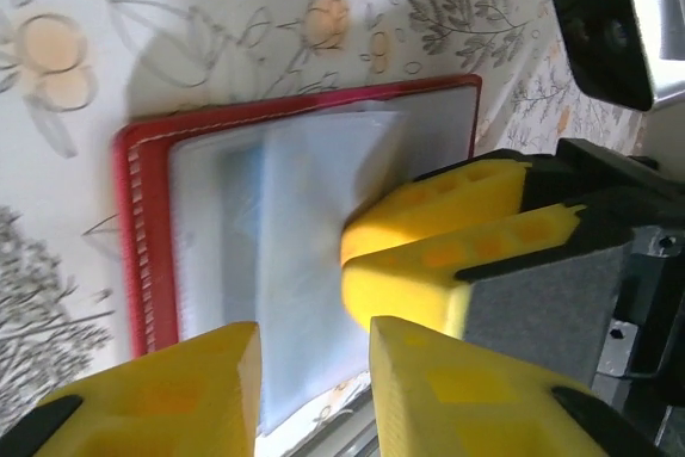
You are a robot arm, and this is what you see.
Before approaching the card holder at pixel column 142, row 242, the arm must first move 3.8 centimeters to the left and 1.3 centimeters up.
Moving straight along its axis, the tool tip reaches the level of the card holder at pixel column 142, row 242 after 1.5 centimeters.
